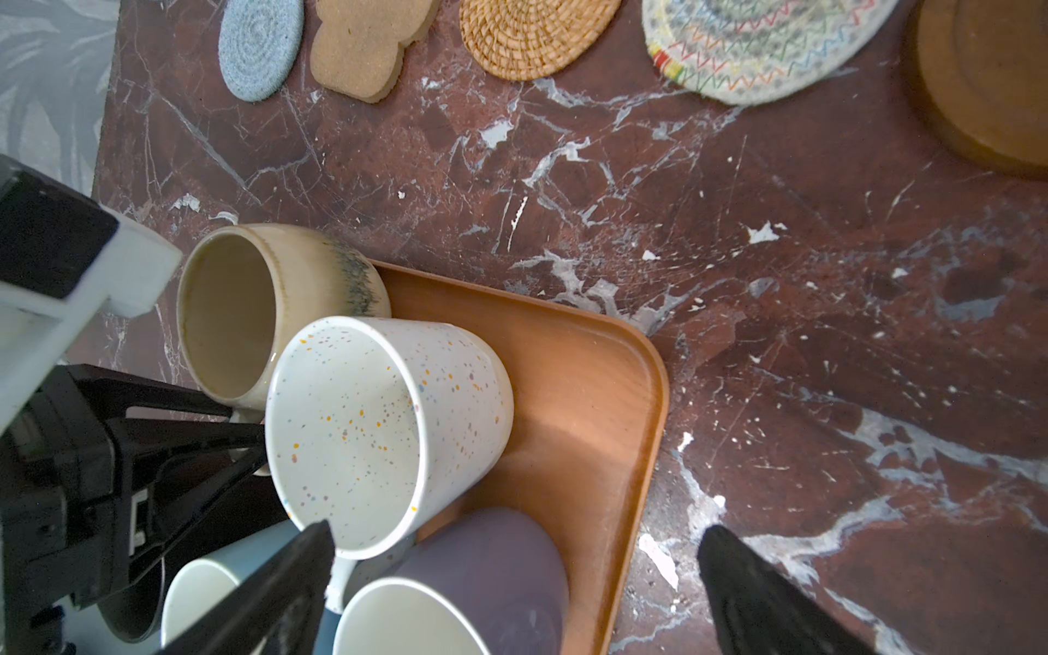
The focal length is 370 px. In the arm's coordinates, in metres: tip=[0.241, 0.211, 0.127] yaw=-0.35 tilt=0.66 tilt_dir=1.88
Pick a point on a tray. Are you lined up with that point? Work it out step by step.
Tray: pixel (569, 474)
Going straight down, the gripper lands at: (598, 437)
Offset right in the picture ≈ -0.016 m
Offset up in the picture ≈ -0.020 m
Picture right, in the arm's axes = (cos(yaw), sin(yaw)) = (cos(-0.35), sin(-0.35)) = (0.939, -0.343)
Picture up, in the arm's axes = (-sin(yaw), cos(yaw)) = (0.343, 0.939)
Move = offset right × picture right + offset up × picture up = -0.016 × (0.939, -0.343) + (-0.020) × (0.343, 0.939) = (-0.022, -0.013) m
Goal = tip + move = (0.241, 0.211) + (-0.022, -0.013) = (0.219, 0.198) m
Length of the move = √((-0.022)² + (-0.013)²) = 0.026 m
Lined up (within 0.02 m)? 0.026 ≥ 0.02, so no
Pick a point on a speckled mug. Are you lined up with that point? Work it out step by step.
Speckled mug: pixel (391, 397)
Going straight down, the gripper lands at: (598, 437)
Offset right in the picture ≈ -0.117 m
Offset up in the picture ≈ 0.019 m
Picture right, in the arm's axes = (cos(yaw), sin(yaw)) = (cos(-0.35), sin(-0.35)) = (0.939, -0.343)
Picture up, in the arm's axes = (-sin(yaw), cos(yaw)) = (0.343, 0.939)
Move = offset right × picture right + offset up × picture up = -0.117 × (0.939, -0.343) + 0.019 × (0.343, 0.939) = (-0.103, 0.058) m
Goal = tip + move = (0.241, 0.211) + (-0.103, 0.058) = (0.138, 0.269) m
Length of the move = √((-0.103)² + 0.058²) = 0.118 m
Lined up (within 0.02 m)? 0.118 ≥ 0.02, so no
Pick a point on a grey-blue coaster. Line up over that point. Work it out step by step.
Grey-blue coaster: pixel (260, 35)
Going straight down, the gripper lands at: (598, 437)
Offset right in the picture ≈ -0.280 m
Offset up in the picture ≈ 0.297 m
Picture right, in the arm's axes = (cos(yaw), sin(yaw)) = (cos(-0.35), sin(-0.35)) = (0.939, -0.343)
Picture up, in the arm's axes = (-sin(yaw), cos(yaw)) = (0.343, 0.939)
Move = offset right × picture right + offset up × picture up = -0.280 × (0.939, -0.343) + 0.297 × (0.343, 0.939) = (-0.161, 0.375) m
Goal = tip + move = (0.241, 0.211) + (-0.161, 0.375) = (0.080, 0.586) m
Length of the move = √((-0.161)² + 0.375²) = 0.408 m
Lined up before moving (within 0.02 m)? 0.408 ≥ 0.02, so no
